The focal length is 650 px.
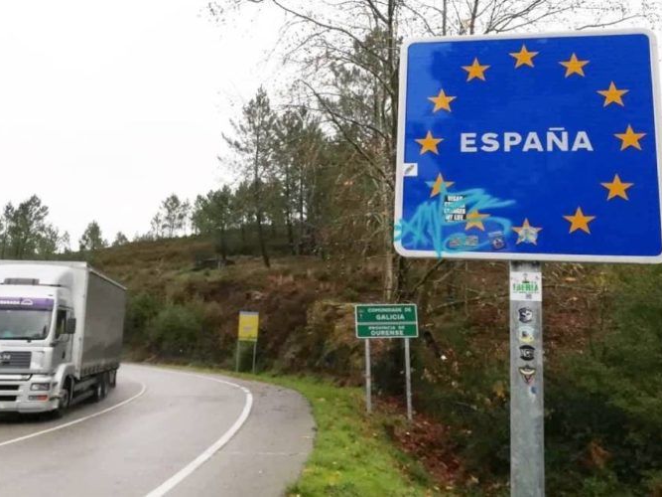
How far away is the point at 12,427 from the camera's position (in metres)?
14.5

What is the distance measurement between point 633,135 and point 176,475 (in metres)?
8.37

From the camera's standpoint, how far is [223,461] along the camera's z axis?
34.8ft

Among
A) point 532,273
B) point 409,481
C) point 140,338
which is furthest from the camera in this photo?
point 140,338

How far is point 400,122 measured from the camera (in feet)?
10.0

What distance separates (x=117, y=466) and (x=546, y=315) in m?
13.9

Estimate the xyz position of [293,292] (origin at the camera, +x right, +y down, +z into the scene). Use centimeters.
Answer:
(-270, 315, 4671)

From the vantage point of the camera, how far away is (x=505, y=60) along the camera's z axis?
2.99 metres

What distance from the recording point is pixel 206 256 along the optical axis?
7297 centimetres

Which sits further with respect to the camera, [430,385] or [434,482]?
[430,385]

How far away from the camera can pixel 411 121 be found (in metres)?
2.99

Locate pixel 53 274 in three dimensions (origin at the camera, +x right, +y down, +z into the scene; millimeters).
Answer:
(-7159, 678, 16620)

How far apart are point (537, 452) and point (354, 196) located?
54.1 ft

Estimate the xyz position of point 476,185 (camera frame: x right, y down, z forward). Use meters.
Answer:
(0.63, -0.27, 2.86)

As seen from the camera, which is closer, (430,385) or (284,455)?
(284,455)

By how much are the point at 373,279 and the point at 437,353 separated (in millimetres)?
16142

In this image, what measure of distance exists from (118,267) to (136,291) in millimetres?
17054

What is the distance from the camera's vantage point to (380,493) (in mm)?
8530

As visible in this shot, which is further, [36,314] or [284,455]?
[36,314]

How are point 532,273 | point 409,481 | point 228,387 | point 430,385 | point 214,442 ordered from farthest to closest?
point 228,387, point 430,385, point 214,442, point 409,481, point 532,273

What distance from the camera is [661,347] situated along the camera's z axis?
10553 millimetres

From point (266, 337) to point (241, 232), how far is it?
29616 millimetres

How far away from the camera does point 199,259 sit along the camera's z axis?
71823mm
